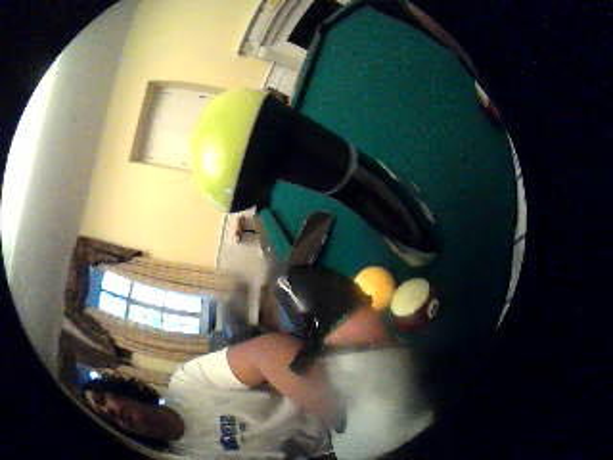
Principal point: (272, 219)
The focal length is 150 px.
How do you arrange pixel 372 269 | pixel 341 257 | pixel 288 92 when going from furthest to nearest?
pixel 288 92, pixel 341 257, pixel 372 269

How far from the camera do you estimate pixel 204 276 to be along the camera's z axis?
6.880 ft

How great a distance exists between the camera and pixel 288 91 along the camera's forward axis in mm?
1921

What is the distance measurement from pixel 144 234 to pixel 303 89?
9.383ft

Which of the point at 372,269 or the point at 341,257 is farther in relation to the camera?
the point at 341,257

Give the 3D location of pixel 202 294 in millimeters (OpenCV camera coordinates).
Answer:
(-1069, 1141, 1996)

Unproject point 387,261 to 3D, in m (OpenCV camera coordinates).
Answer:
(0.156, 0.056, 0.162)

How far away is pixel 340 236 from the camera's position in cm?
25.6

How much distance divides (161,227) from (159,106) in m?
2.297

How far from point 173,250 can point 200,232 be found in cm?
56.2

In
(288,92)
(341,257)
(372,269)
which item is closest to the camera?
(372,269)

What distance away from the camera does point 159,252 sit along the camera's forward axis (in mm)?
2098

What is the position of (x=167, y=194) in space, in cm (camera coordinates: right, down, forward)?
(-172.5, -42.7, 212.2)

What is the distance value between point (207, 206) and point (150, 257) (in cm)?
138.2

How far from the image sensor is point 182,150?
220.9 centimetres

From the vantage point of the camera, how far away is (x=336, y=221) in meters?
0.273

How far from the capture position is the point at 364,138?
0.230 metres

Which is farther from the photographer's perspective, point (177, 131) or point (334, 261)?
point (177, 131)

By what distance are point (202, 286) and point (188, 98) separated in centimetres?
331.8

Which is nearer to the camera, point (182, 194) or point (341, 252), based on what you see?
point (341, 252)

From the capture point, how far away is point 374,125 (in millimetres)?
208

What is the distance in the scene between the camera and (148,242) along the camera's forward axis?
6.665 ft

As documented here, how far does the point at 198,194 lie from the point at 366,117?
8.233ft
